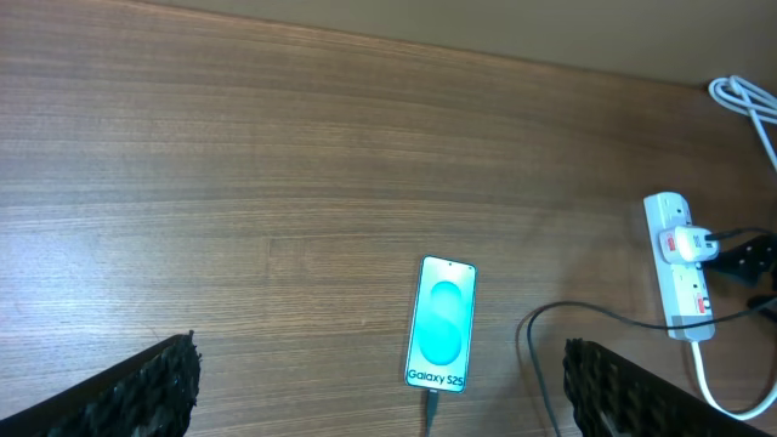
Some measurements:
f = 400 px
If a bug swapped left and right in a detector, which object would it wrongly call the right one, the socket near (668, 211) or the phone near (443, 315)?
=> The phone.
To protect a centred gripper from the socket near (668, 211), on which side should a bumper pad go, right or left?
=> Right.
